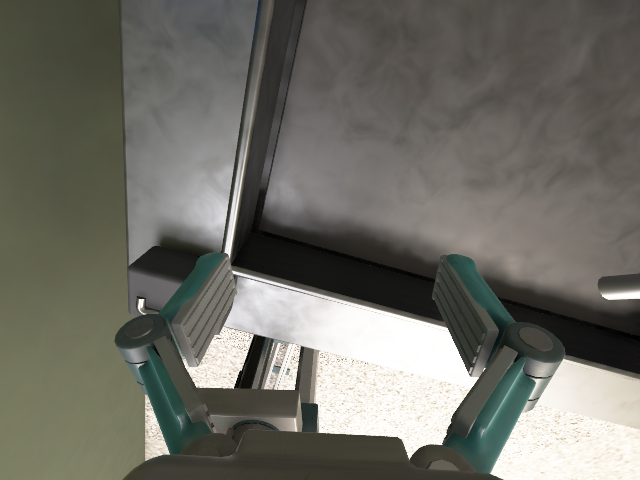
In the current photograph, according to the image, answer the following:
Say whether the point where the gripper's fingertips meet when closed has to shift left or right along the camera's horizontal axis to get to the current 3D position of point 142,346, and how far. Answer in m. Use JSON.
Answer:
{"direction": "left", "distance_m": 0.060}

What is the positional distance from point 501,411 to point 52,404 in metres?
1.748

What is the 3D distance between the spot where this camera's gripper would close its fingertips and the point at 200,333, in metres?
0.062

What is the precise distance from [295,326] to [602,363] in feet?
1.897

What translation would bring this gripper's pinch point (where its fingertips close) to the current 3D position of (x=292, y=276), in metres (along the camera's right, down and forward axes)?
(-0.050, 0.043, 0.321)

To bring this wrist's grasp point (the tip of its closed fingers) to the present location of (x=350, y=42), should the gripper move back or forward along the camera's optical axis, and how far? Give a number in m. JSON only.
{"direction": "forward", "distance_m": 0.255}

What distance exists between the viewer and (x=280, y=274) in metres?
0.452

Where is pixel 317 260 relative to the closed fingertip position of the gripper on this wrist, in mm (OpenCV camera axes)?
(-10, 22, 386)

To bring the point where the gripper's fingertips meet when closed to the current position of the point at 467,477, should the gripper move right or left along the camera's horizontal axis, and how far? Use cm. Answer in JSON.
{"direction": "right", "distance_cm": 1.8}

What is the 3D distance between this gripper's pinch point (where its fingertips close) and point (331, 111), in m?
0.365

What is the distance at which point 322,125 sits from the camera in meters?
0.441

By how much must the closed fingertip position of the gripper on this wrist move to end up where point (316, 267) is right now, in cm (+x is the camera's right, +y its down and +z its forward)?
(-1.2, 3.3, 36.5)

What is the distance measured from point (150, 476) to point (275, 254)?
45.5 cm

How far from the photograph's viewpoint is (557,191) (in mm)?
470

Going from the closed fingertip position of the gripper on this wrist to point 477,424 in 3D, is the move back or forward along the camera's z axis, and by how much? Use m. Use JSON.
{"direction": "back", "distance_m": 0.070}

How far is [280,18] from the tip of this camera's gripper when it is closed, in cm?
33.4

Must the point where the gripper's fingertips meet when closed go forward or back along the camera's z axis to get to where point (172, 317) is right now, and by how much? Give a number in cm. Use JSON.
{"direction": "back", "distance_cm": 3.5}

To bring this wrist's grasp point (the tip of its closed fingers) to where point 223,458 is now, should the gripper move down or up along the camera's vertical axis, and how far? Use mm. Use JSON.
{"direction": "down", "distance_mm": 23}

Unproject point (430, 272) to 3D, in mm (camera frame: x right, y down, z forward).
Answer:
(217, 64, 554)

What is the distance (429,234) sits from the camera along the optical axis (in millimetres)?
517
